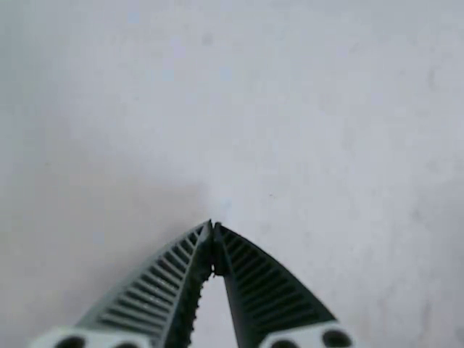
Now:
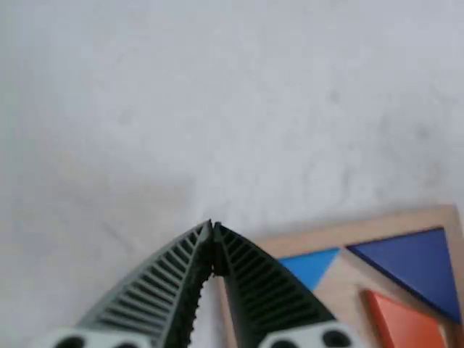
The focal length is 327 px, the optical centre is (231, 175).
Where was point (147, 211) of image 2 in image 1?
[209, 320]
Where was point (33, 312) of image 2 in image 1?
out of view
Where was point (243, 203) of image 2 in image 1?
hidden
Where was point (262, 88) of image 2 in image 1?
[345, 199]
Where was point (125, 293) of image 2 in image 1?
on the gripper
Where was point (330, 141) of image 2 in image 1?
[412, 267]
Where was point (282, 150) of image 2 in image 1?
[360, 270]
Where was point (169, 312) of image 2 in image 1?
on the gripper
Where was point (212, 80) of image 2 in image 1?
[293, 183]
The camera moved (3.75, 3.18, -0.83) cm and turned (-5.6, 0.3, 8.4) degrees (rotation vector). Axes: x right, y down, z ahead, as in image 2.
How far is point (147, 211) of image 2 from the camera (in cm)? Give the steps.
Same point in image 1: (209, 320)
Lens distortion: small
Without the rotation = (209, 320) rotated by (5.6, -0.3, -8.4) degrees = (226, 285)
Parallax in x = 226 - 147 = 79 px
Pixels from centre = 226 - 231 = -5 px
Depth = (focal length * move right - pixels from centre * move ahead) / parallax = (327 * 3.75 - (-5) * (-0.83)) / 79 = (1226.25 - 4.15) / 79 = 1222.1 / 79 = 15.5 cm
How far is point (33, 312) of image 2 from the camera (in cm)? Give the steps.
Same point in image 1: out of view, so can't triangulate
Estimated depth ≈ 14.6 cm
